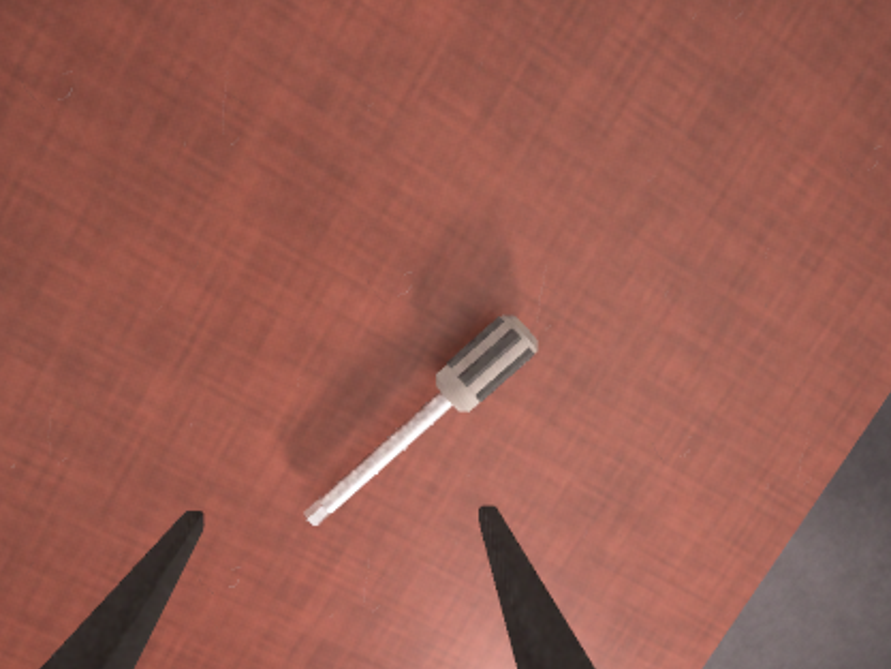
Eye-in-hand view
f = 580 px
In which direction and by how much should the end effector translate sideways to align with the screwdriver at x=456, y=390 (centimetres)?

4.0 right

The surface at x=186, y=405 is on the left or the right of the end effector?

left

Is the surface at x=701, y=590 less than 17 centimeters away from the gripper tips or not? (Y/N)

N

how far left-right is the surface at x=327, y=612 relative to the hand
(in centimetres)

2.0 left

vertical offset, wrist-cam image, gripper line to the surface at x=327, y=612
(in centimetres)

12.9 down

